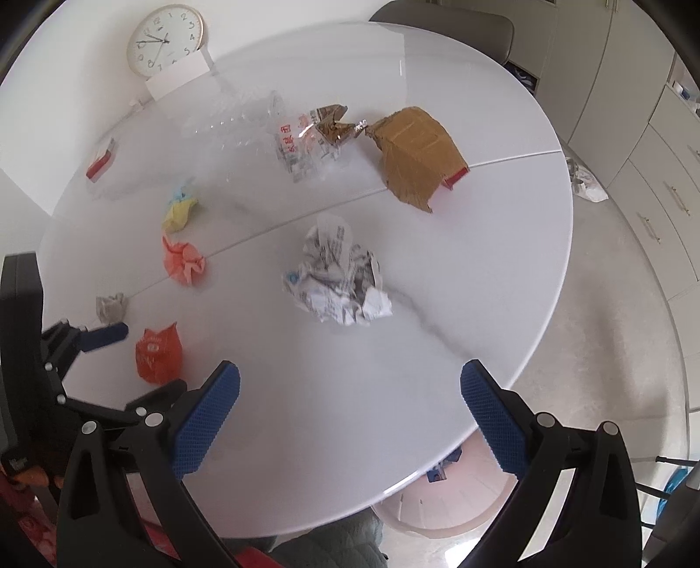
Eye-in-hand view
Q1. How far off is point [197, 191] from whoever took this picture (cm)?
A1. 26.1 centimeters

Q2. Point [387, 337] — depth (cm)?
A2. 17.5 centimeters

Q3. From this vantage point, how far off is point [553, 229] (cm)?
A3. 18.6 centimeters

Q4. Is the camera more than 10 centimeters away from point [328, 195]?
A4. yes

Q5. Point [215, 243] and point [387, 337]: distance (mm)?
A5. 173 millimeters

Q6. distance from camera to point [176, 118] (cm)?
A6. 37.8 centimeters

